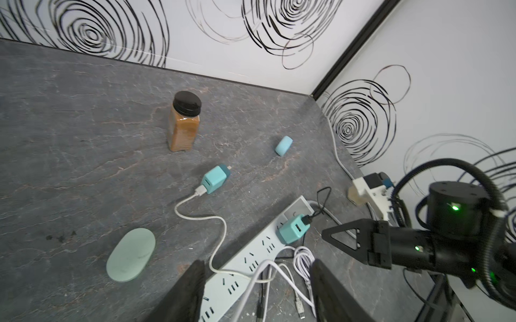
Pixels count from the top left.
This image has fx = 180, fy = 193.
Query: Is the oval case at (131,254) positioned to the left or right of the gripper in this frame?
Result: left
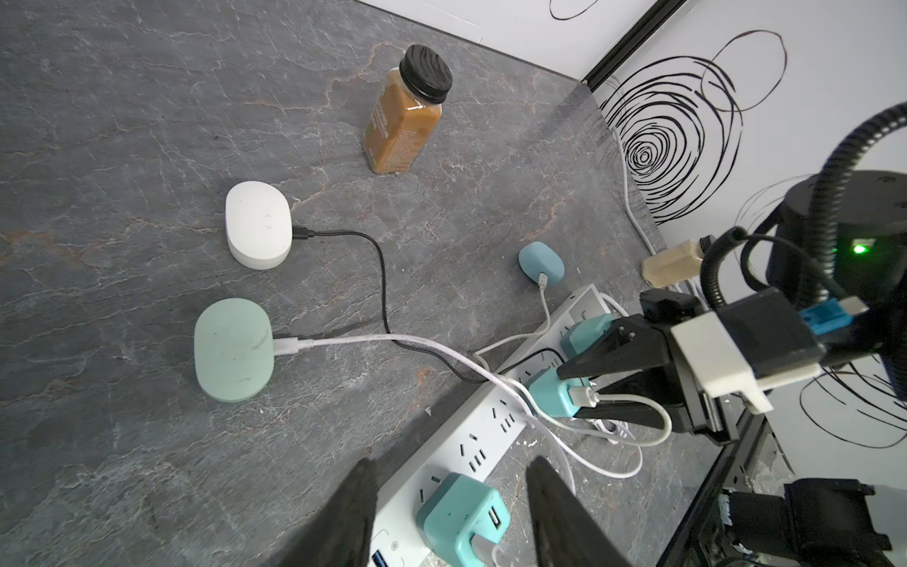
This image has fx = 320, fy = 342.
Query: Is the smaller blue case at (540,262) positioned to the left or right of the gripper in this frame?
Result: right
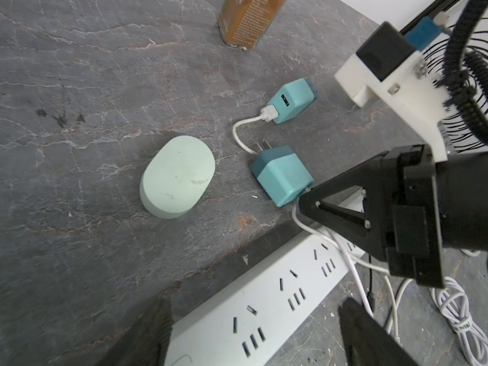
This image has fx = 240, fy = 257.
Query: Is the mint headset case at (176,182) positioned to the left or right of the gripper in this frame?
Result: left
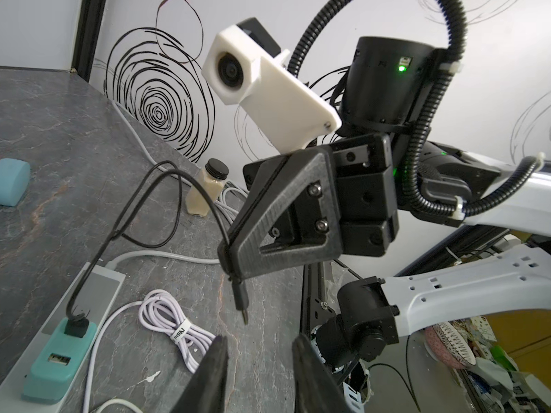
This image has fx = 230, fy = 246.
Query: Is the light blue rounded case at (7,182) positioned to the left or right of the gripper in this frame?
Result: left
